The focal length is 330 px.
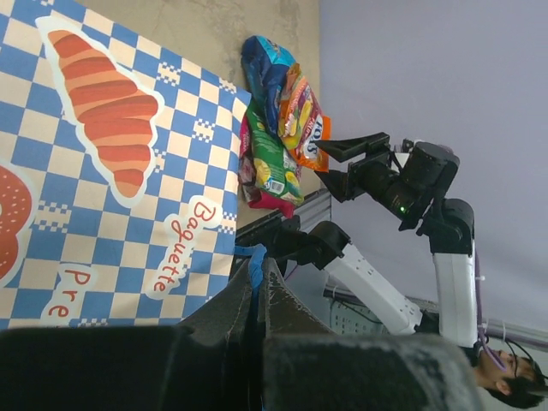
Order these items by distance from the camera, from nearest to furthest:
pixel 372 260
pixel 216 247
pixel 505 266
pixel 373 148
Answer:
1. pixel 216 247
2. pixel 373 148
3. pixel 505 266
4. pixel 372 260

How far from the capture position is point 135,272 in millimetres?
147

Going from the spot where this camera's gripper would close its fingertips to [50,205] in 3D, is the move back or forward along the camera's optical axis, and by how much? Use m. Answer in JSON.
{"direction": "back", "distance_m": 0.024}

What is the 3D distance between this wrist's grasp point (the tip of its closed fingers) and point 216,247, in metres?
0.03

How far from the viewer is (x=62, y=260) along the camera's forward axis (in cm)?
13.0

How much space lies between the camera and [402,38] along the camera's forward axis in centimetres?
75.7

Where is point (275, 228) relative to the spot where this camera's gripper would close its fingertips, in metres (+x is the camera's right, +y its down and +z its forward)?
(0.002, 0.017, 0.554)

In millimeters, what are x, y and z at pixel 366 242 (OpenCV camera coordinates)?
(247, 97, 939)

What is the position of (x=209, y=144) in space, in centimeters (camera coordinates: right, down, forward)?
(-3.5, -3.2, 16.7)

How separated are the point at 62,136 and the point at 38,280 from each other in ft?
0.18

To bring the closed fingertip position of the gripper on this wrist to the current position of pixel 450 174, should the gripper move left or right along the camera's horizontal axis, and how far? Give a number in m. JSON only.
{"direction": "right", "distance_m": 0.257}

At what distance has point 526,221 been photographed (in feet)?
2.34

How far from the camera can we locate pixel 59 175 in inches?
4.97

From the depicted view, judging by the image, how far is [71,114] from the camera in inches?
5.14

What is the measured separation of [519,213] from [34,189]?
2.812ft

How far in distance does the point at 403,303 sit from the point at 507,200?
34.9cm

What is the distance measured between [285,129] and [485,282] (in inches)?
24.65

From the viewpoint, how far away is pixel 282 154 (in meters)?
0.57

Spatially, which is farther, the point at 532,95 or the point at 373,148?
the point at 532,95

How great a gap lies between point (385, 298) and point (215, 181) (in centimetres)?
52.0

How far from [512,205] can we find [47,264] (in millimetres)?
846

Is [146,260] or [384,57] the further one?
[384,57]

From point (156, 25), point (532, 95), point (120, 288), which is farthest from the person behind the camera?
point (532, 95)

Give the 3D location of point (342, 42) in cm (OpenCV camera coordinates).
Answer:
(15.9, -41.5, 82.6)

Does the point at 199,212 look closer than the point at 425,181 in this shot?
Yes

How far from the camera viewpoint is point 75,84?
0.14 m

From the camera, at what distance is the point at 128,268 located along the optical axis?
0.476 ft
